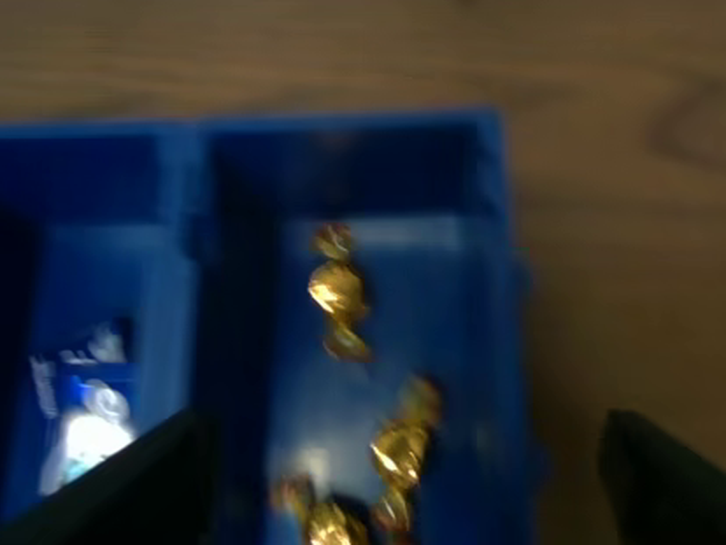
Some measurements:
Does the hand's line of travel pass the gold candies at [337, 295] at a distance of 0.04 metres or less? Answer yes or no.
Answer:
no
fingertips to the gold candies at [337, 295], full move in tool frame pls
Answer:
left by 0.036 metres, down by 0.060 metres, forward by 0.122 metres
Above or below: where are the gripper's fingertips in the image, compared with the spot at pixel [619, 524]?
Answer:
above
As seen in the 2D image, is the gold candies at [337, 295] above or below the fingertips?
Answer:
above
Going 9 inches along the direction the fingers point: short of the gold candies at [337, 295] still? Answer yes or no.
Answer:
no
